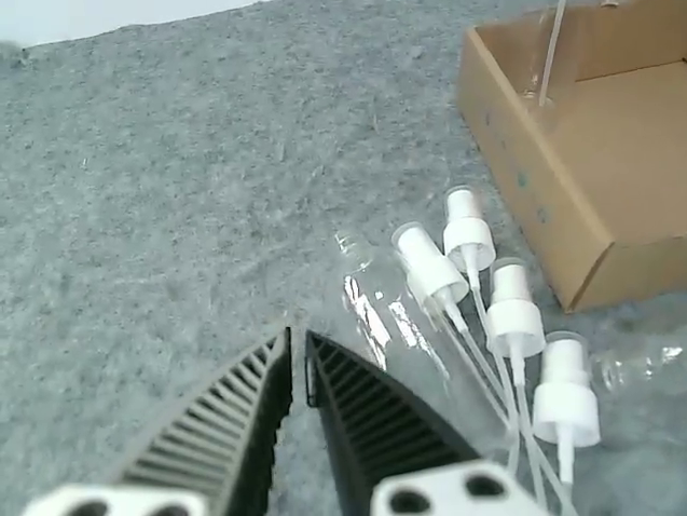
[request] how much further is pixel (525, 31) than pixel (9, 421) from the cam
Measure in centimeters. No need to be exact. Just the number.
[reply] 6
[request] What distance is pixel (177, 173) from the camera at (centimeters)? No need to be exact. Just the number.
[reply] 33
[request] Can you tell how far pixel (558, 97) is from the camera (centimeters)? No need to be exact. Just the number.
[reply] 33
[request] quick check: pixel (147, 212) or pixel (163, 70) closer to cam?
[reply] pixel (147, 212)
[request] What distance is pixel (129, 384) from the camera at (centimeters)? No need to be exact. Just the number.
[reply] 25
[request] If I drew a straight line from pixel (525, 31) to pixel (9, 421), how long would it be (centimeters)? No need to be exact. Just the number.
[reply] 36
